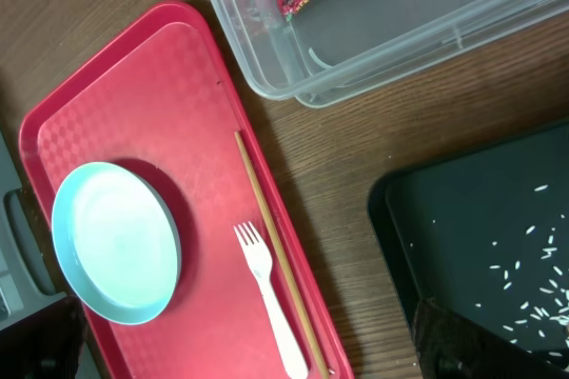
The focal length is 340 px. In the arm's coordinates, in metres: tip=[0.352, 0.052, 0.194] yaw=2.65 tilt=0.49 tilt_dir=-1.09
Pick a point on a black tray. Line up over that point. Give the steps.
Black tray: at (458, 203)
Spot straight below the gripper: (350, 195)
Error right in the picture ≈ 0.077 m
Error up in the picture ≈ 0.000 m
Picture right, in the arm's axes = (cos(yaw), sin(yaw)) = (cos(2.65), sin(2.65)) = (-0.882, 0.472)
Picture up, in the arm's axes = (-sin(yaw), cos(yaw)) = (-0.472, -0.882)
Move = error right × picture right + error up × picture up = 0.077 × (-0.882, 0.472) + 0.000 × (-0.472, -0.882) = (-0.068, 0.036) m
New position = tip + move = (0.352, 0.052) + (-0.068, 0.036) = (0.284, 0.088) m
Distance to move = √((-0.068)² + 0.036²) = 0.077 m
Lined up before moving (within 0.02 m)? 0.077 ≥ 0.02, so no
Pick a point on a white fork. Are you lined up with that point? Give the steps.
White fork: at (255, 248)
Spot straight below the gripper: (350, 195)
Error right in the picture ≈ -0.081 m
Error up in the picture ≈ -0.056 m
Picture right, in the arm's axes = (cos(yaw), sin(yaw)) = (cos(2.65), sin(2.65)) = (-0.882, 0.472)
Picture up, in the arm's axes = (-sin(yaw), cos(yaw)) = (-0.472, -0.882)
Move = error right × picture right + error up × picture up = -0.081 × (-0.882, 0.472) + (-0.056) × (-0.472, -0.882) = (0.098, 0.011) m
New position = tip + move = (0.352, 0.052) + (0.098, 0.011) = (0.450, 0.063) m
Distance to move = √(0.098² + 0.011²) = 0.099 m
Lined up (within 0.02 m)? 0.099 ≥ 0.02, so no
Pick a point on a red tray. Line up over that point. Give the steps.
Red tray: at (144, 114)
Spot straight below the gripper: (350, 195)
Error right in the picture ≈ -0.207 m
Error up in the picture ≈ 0.067 m
Picture right, in the arm's axes = (cos(yaw), sin(yaw)) = (cos(2.65), sin(2.65)) = (-0.882, 0.472)
Picture up, in the arm's axes = (-sin(yaw), cos(yaw)) = (-0.472, -0.882)
Move = error right × picture right + error up × picture up = -0.207 × (-0.882, 0.472) + 0.067 × (-0.472, -0.882) = (0.151, -0.157) m
New position = tip + move = (0.352, 0.052) + (0.151, -0.157) = (0.503, -0.105) m
Distance to move = √(0.151² + (-0.157)²) = 0.218 m
Lined up before moving (within 0.02 m)? 0.218 ≥ 0.02, so no
